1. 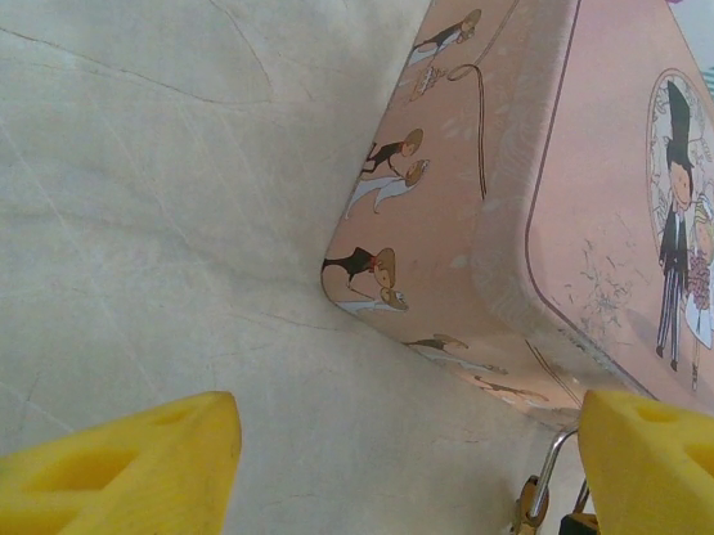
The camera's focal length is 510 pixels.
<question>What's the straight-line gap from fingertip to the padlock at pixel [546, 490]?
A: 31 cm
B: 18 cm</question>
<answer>B: 18 cm</answer>
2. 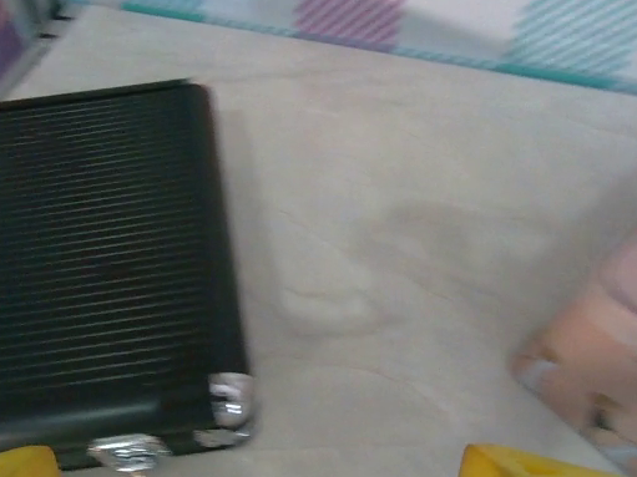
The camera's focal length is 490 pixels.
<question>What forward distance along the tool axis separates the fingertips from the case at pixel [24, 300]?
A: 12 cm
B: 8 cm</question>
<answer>A: 12 cm</answer>
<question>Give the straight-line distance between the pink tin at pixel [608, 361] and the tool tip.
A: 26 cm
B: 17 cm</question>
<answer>B: 17 cm</answer>
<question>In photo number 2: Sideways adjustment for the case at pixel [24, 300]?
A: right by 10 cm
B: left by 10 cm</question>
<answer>B: left by 10 cm</answer>
